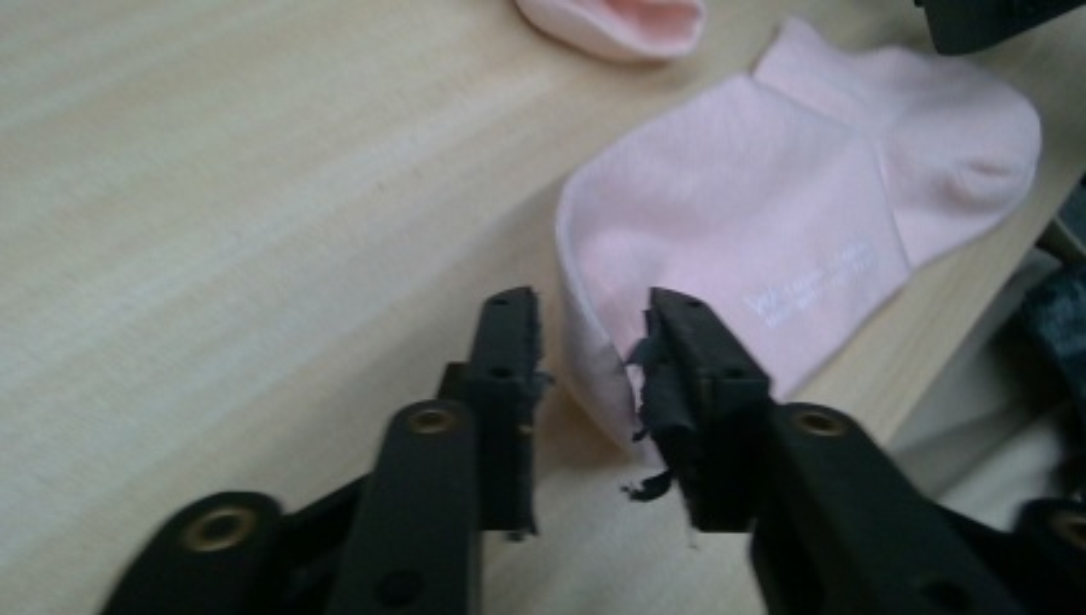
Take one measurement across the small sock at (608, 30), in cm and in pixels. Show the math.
Real size ≈ 4.5 cm
Edge pixels: (546, 30), (700, 30)
Size in the image = 700 - 546 = 154 px
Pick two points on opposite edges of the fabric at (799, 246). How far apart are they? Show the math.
Real size ≈ 7.8 cm
Edge pixels: (697, 101), (857, 327)
Size in the image = √((857 - 697)² + (327 - 101)²) = 277 px
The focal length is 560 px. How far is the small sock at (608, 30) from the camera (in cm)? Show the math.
Distance = focal length · real size / size in the image = 560 · 4.5 / 154 = 16.4 cm
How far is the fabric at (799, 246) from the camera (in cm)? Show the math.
Distance = focal length · real size / size in the image = 560 · 7.8 / 277 = 15.8 cm
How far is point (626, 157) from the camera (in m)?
0.131
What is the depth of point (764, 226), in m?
0.151
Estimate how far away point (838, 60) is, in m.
0.191
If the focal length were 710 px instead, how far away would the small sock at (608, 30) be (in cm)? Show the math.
Distance = focal length · real size / size in the image = 710 · 4.5 / 154 = 20.7 cm
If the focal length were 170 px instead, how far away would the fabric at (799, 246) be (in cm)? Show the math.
Distance = focal length · real size / size in the image = 170 · 7.8 / 277 = 4.8 cm
